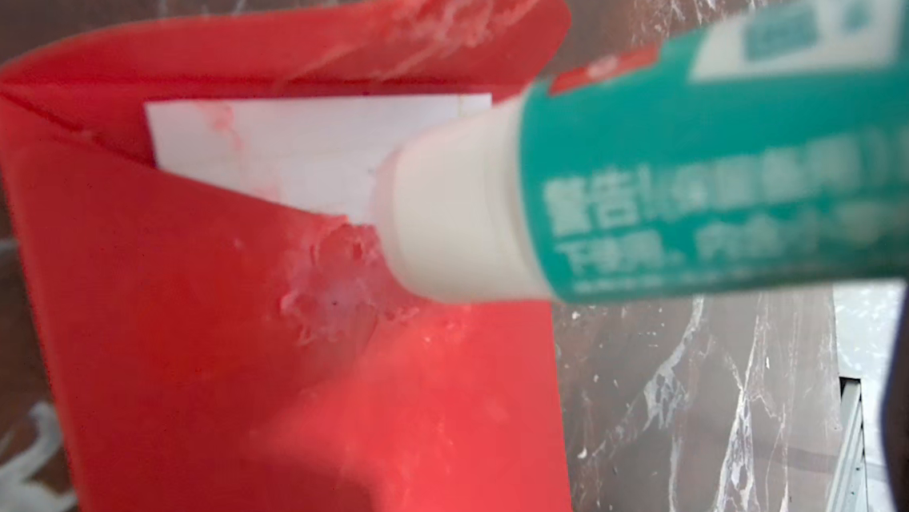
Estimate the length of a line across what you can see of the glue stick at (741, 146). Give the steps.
Actual span: about 2.1 cm
Endpoints: (702, 29), (788, 284)
Span in the image = sqrt((788 - 702)^2 + (284 - 29)^2) = 269 px
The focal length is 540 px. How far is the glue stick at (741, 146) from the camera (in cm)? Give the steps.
Depth = focal length * actual span / span in the image = 540 * 2.1 / 269 = 4.2 cm
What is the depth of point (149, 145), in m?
0.073
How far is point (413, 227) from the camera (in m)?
0.062
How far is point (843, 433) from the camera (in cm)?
47.2
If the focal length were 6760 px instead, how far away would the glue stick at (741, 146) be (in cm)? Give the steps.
Depth = focal length * actual span / span in the image = 6760 * 2.1 / 269 = 52.8 cm
